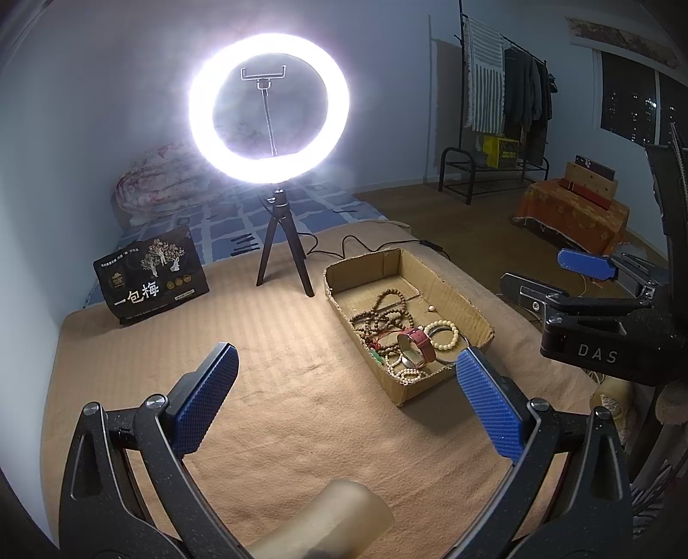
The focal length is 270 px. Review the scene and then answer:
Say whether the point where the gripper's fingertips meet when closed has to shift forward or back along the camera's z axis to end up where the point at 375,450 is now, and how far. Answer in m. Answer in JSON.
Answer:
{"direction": "forward", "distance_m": 0.130}

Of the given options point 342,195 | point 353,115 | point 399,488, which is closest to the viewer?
point 399,488

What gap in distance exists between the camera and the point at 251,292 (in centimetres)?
51.4

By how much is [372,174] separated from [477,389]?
6.662 ft

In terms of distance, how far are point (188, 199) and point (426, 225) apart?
4.166 feet

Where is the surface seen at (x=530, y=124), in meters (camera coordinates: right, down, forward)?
(1.515, -1.196, 1.513)

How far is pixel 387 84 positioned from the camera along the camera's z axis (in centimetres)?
157.8

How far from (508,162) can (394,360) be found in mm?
2261

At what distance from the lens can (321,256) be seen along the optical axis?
61.2cm

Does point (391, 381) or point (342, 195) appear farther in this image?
point (342, 195)

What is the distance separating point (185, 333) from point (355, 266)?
0.344m

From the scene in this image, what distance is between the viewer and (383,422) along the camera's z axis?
0.957 feet

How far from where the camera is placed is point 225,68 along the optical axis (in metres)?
0.283

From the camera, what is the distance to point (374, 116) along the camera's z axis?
66.65 inches

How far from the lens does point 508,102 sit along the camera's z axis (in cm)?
154.9

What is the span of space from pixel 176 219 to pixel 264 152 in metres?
0.760

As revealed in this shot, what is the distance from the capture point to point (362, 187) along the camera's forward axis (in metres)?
1.975

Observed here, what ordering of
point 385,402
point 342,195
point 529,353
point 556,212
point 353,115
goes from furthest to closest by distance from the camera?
1. point 353,115
2. point 556,212
3. point 342,195
4. point 529,353
5. point 385,402

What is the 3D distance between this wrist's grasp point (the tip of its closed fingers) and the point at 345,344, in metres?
0.281

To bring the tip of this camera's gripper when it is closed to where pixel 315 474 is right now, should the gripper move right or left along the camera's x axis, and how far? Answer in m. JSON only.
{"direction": "left", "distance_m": 0.033}

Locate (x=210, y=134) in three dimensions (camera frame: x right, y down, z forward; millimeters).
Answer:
(-213, -217, 340)

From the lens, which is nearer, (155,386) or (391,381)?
(391,381)

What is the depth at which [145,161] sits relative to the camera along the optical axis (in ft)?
2.636

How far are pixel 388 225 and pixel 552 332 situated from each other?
665mm

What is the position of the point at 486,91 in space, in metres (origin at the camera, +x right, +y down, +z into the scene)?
(1.065, -1.357, 1.445)

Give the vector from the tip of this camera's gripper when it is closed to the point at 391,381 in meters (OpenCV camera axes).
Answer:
(0.055, 0.093, 0.156)

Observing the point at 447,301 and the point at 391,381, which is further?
the point at 447,301
